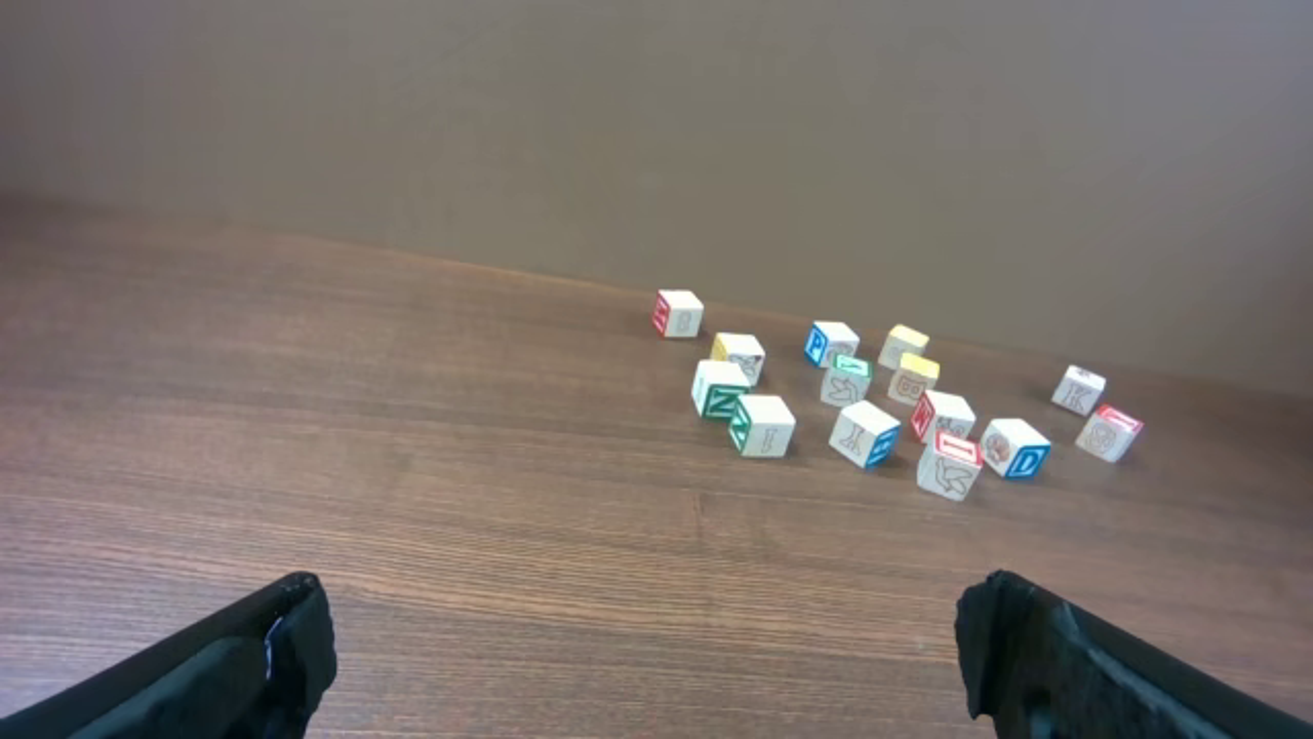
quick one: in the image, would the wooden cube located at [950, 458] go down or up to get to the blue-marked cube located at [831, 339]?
up
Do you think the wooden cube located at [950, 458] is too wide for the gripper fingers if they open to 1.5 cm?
yes
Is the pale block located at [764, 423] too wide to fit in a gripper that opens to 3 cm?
yes
